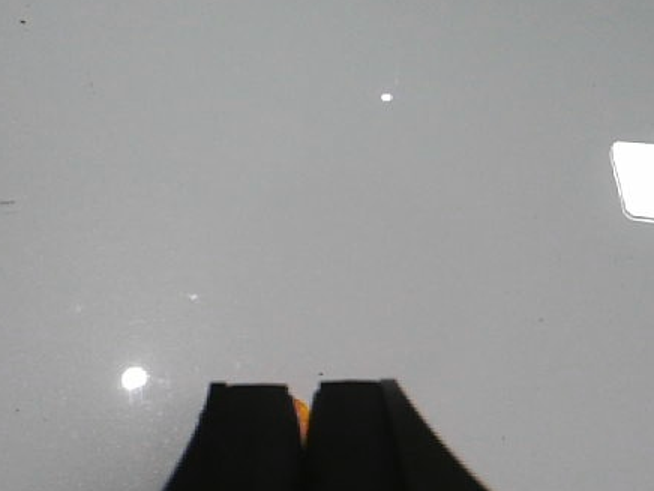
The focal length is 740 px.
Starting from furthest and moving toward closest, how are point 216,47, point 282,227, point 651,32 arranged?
point 651,32 → point 216,47 → point 282,227

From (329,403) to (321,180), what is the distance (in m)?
0.406

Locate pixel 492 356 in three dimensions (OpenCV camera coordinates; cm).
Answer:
(9.4, 6.3, 42.7)

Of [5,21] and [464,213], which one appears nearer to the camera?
[464,213]

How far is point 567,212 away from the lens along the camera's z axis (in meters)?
0.506

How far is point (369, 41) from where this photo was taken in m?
0.629

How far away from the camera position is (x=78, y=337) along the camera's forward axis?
419 mm

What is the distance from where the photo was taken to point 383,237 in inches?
18.95

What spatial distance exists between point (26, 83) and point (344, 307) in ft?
1.048

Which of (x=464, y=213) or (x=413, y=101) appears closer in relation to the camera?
(x=464, y=213)

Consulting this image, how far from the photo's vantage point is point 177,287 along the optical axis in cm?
44.5

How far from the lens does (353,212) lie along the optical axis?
19.49 inches

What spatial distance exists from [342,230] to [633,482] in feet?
0.714

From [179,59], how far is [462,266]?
293mm

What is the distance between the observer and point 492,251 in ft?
1.571

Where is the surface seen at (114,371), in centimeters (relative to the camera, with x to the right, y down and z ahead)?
(-11.8, 7.0, 40.6)

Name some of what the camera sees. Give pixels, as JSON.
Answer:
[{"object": "corn", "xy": [302, 415]}]

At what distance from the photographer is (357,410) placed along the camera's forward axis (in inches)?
4.39
